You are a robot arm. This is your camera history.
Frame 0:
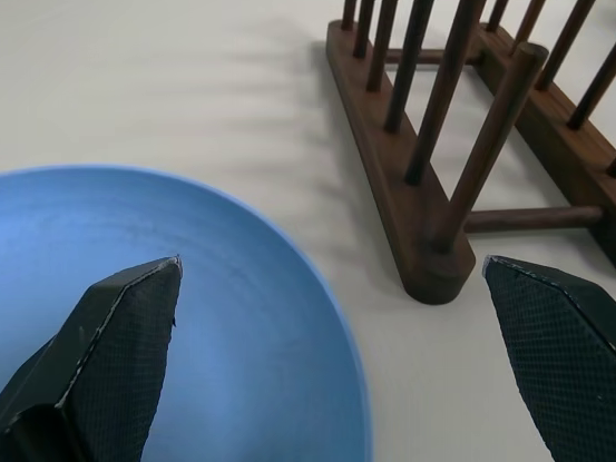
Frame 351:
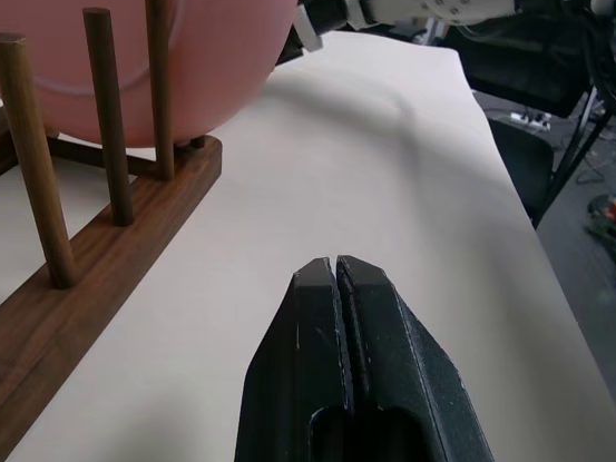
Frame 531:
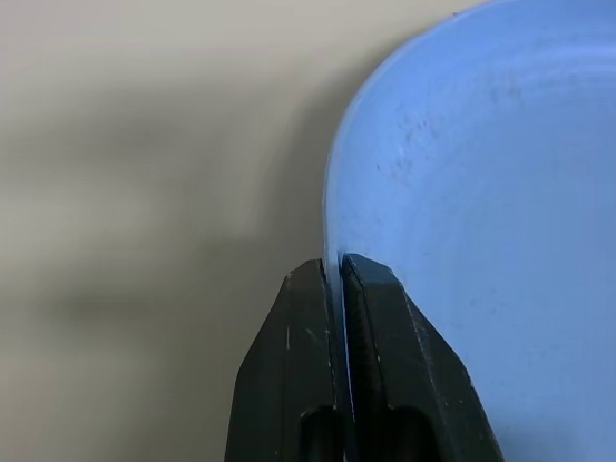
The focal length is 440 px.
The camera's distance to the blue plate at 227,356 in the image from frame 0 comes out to 0.14 m.
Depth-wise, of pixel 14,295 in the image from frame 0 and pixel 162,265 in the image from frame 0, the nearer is pixel 162,265 in the image from frame 0.
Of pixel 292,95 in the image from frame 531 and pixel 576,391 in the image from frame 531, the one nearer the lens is pixel 576,391 in the image from frame 531.
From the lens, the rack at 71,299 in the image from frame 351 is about 0.14 m away.
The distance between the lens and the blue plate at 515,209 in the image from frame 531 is 0.12 m.
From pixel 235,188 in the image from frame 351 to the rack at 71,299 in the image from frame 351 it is 0.12 m.
